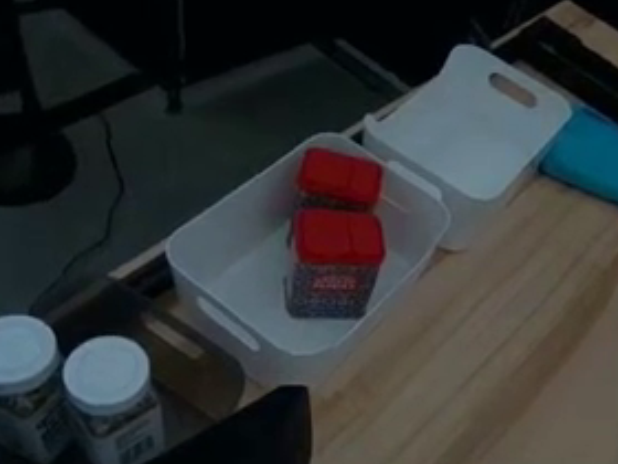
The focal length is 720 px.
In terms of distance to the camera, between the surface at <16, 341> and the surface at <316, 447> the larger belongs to the surface at <316, 447>.
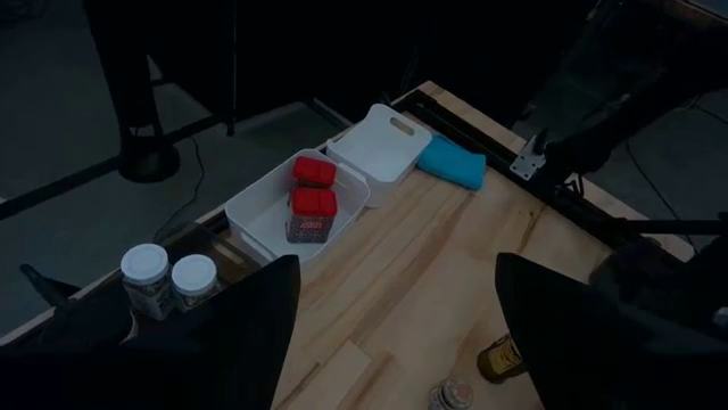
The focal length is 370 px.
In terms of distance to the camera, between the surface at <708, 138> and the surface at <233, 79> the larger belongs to the surface at <708, 138>.
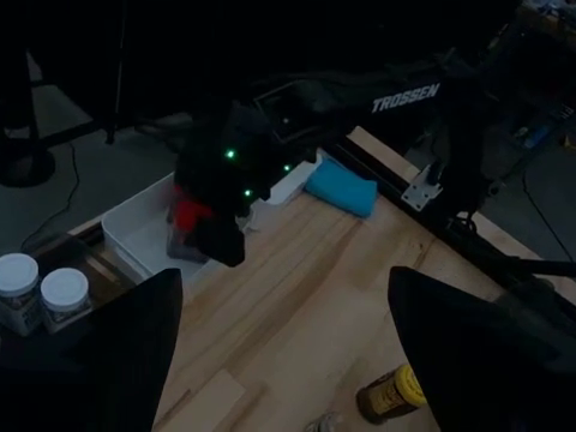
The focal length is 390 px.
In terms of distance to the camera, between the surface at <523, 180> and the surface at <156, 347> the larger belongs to the surface at <523, 180>.
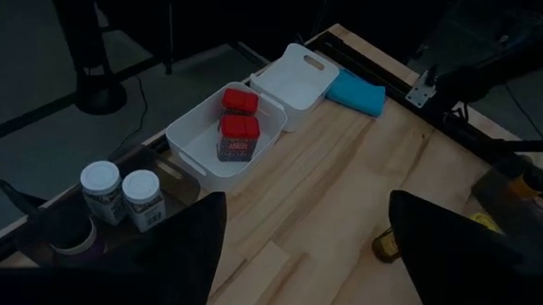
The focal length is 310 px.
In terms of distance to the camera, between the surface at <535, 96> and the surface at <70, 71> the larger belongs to the surface at <535, 96>.
